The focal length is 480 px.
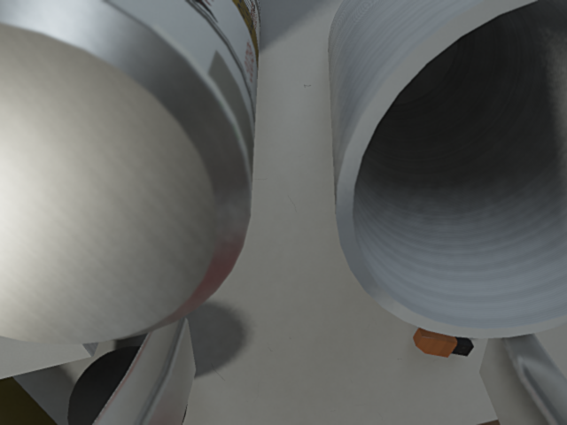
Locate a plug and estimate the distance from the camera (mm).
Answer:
(441, 343), 253 mm

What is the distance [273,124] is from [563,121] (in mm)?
107

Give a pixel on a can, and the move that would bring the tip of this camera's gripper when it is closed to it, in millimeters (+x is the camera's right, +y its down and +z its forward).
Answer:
(85,161), offset (-36, -40, -65)

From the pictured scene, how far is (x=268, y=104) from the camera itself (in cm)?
19.1

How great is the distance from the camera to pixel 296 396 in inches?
11.44

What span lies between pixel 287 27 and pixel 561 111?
0.098 metres

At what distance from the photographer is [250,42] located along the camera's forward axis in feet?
0.332

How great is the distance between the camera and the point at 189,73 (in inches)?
2.11

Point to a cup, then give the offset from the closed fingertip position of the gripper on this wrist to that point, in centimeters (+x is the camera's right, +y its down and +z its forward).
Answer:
(503, 157), offset (5.1, -5.0, 1.9)

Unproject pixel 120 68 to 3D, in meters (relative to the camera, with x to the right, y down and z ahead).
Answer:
(-0.017, -0.015, 0.050)

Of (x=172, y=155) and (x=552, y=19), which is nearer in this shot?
(x=172, y=155)

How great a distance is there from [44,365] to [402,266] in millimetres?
155

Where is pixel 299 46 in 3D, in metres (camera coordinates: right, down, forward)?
(0.006, -0.062, 0.179)

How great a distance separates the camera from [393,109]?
0.185 m

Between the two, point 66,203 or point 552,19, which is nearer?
point 66,203

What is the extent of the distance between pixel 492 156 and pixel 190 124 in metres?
0.116

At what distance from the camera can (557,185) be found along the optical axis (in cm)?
12.0

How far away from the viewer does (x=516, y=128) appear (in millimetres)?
139

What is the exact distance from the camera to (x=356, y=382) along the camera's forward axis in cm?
28.5
